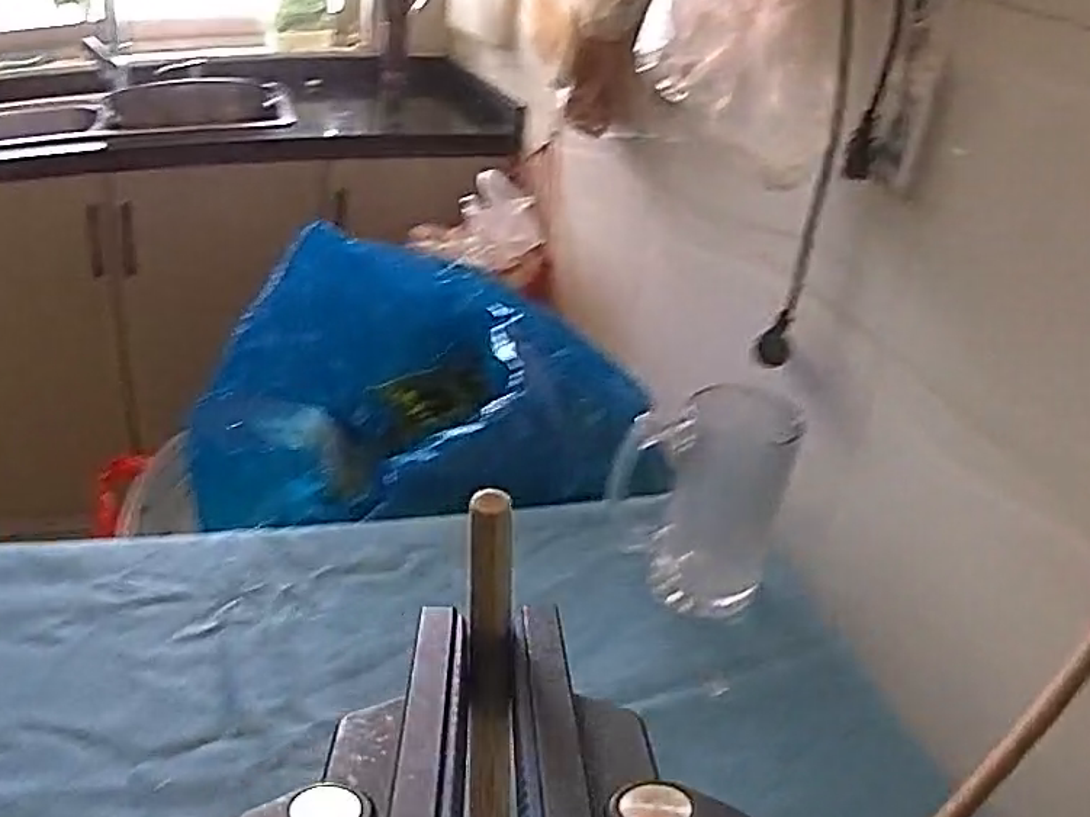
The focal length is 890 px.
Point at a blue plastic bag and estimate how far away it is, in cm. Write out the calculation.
Position in the image: (380, 383)
Endpoints: (210, 381), (602, 353)
Apparent size = √((602 − 210)² + (381 − 353)²) = 393 px
True size ≈ 39.8 cm
Distance from the camera = focal length × true size ÷ apparent size = 890 × 39.8 ÷ 393 = 90.1 cm
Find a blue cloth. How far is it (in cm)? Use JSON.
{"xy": [18, 704], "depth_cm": 47.7}
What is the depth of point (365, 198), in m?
1.50
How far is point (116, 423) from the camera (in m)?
1.56
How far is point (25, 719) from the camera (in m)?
0.47
